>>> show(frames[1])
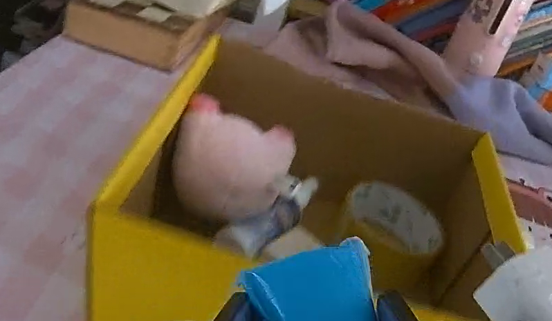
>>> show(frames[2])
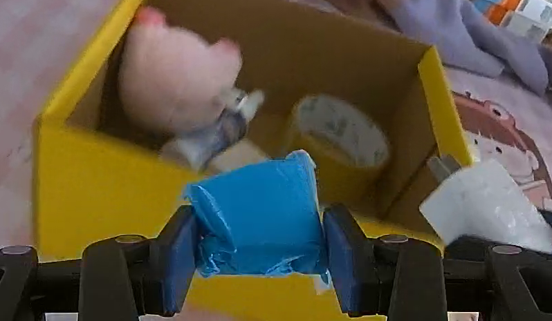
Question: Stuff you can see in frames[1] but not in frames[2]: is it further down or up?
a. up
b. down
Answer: a

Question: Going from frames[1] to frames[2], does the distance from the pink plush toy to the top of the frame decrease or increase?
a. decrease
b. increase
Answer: a

